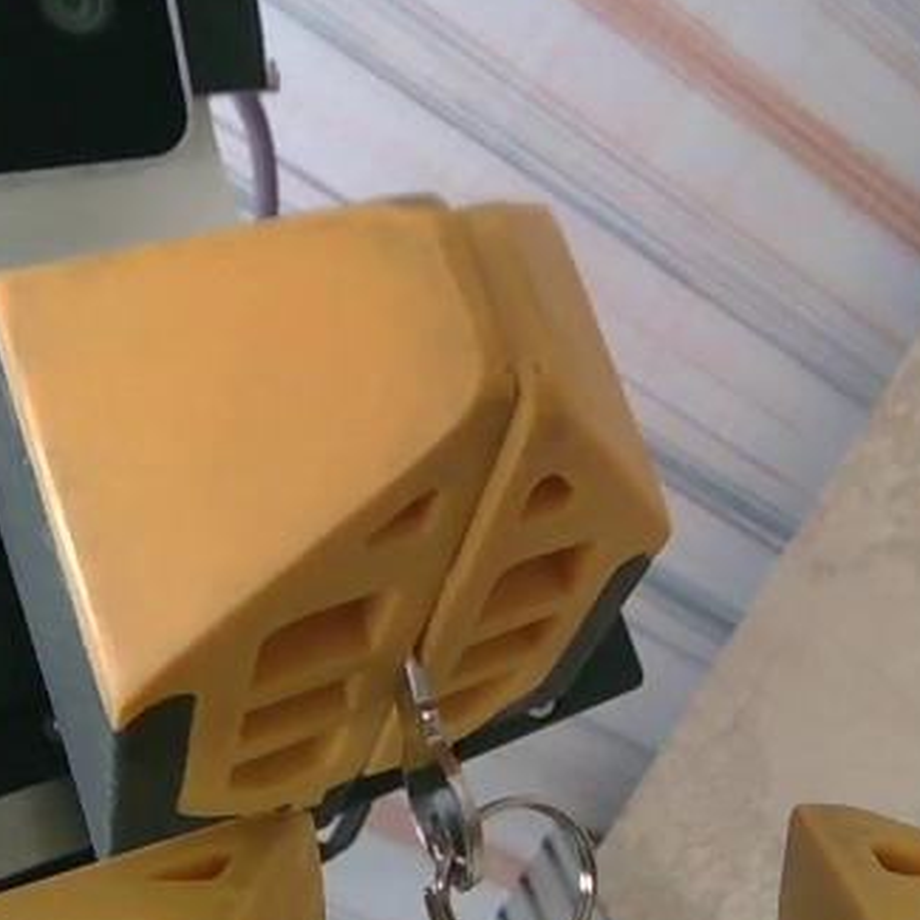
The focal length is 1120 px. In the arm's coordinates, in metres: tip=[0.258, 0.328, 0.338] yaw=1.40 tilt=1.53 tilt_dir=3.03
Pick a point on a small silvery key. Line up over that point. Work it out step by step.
Small silvery key: pixel (420, 728)
Going straight down, the gripper lands at: (553, 859)
Offset right in the image ≈ 0.001 m
Offset up in the image ≈ 0.005 m
Image right, in the arm's axes = (cos(yaw), sin(yaw)) = (cos(1.40), sin(1.40)) = (0.170, 0.985)
Image up, in the arm's axes = (-sin(yaw), cos(yaw)) = (-0.985, 0.170)
Move = offset right × image right + offset up × image up = 0.001 × (0.170, 0.985) + 0.005 × (-0.985, 0.170) = (-0.005, 0.002) m
Goal = tip + move = (0.258, 0.328) + (-0.005, 0.002) = (0.253, 0.330) m
Distance to move = √((-0.005)² + 0.002²) = 0.005 m
Already lined up (within 0.02 m)? 0.005 < 0.02, so yes
